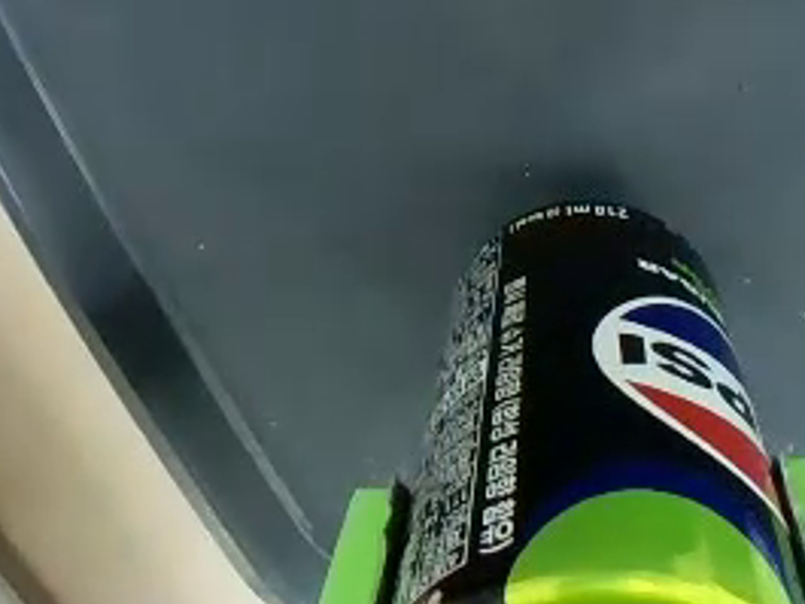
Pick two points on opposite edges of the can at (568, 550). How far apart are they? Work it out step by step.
True span ≈ 4.6 cm
Edge pixels: (402, 550), (788, 550)
Span in the image = 788 − 402 = 386 px
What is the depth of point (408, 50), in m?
0.20
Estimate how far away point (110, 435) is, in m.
0.24
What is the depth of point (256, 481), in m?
0.24
